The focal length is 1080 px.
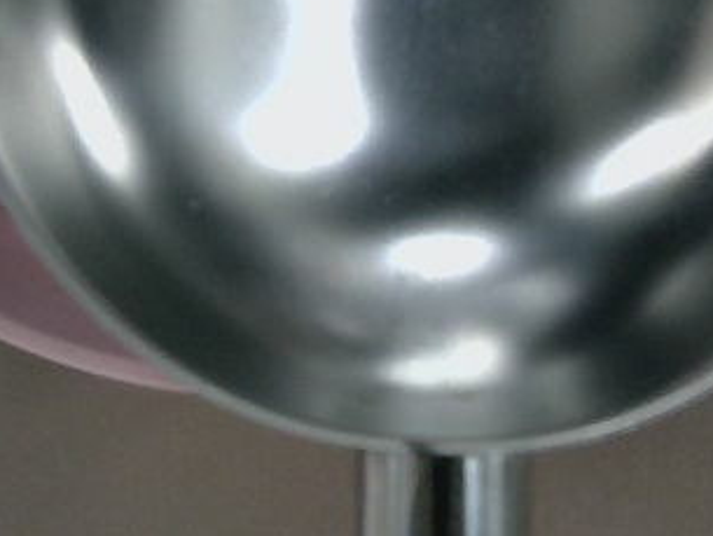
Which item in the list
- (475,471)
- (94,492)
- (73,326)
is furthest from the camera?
(94,492)

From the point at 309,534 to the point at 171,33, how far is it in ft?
0.54

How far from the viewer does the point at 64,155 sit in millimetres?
115

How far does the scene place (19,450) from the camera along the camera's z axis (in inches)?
10.35

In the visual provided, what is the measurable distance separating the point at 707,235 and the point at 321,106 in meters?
0.04

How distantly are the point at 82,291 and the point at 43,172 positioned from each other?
0.01m

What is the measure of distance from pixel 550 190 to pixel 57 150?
0.05m

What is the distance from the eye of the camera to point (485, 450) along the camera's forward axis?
0.11 metres

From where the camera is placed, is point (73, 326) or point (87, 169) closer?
point (87, 169)

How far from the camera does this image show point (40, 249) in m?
0.11

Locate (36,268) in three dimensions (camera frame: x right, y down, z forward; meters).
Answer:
(-0.058, 0.000, 0.195)

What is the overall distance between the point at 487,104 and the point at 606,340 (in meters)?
0.03

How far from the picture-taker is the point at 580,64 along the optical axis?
0.396 feet

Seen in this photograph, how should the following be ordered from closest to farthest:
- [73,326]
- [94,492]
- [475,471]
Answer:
[475,471] → [73,326] → [94,492]

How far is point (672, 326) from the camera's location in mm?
116

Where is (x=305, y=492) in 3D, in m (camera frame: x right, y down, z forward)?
(-0.012, 0.054, 0.257)

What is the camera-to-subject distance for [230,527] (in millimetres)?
259

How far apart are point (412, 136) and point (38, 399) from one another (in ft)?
0.56

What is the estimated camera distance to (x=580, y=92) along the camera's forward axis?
12.1 centimetres

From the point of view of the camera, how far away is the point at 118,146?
11.7 centimetres

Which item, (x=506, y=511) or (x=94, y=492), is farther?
(x=94, y=492)

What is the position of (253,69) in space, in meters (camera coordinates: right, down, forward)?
(-0.011, -0.022, 0.119)
